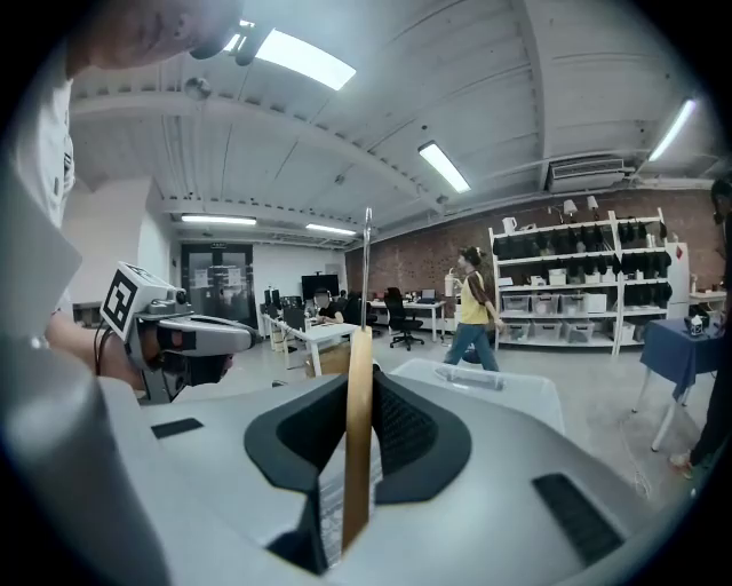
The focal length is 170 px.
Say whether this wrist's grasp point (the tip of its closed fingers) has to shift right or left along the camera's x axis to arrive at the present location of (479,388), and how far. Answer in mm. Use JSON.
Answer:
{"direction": "right", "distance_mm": 338}

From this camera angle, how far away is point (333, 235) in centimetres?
477.9

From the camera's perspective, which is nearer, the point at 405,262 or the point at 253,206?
the point at 253,206

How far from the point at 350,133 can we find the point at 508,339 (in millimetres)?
3633

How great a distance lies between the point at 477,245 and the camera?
3.112 meters

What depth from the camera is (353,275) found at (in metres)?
5.704

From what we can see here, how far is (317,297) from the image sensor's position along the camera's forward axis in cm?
235.3

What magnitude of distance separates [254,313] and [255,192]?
3.171m

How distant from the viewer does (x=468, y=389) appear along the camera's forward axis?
43.4cm

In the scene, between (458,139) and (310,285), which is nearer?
(458,139)

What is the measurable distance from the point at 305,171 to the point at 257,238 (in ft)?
8.784

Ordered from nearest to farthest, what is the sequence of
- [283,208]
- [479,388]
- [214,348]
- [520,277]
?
1. [214,348]
2. [479,388]
3. [520,277]
4. [283,208]

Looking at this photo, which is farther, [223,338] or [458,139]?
[458,139]

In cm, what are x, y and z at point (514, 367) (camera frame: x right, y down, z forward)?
(197.4, 106.4, 177.3)

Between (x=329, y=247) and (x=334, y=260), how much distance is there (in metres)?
0.468

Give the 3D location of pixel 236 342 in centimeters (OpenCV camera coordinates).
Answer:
(-14.0, 5.8, 15.4)

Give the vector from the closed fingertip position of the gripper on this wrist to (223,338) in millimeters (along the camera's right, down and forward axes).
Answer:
(-143, -1, 39)

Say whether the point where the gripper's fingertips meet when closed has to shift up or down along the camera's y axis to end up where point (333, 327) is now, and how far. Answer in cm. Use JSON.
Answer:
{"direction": "down", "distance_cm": 42.9}

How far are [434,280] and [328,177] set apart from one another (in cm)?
301.3

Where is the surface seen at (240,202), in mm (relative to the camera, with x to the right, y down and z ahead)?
(-2248, -1546, 2476)

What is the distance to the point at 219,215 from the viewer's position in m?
2.022

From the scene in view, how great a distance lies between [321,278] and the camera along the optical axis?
5.176 metres

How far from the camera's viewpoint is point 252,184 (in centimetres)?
210.4

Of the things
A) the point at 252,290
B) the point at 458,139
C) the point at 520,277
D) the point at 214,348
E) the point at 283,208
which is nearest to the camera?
the point at 214,348

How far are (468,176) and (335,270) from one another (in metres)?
4.598

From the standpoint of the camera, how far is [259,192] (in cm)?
235.9

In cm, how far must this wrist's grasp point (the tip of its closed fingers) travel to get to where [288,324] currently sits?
232.0
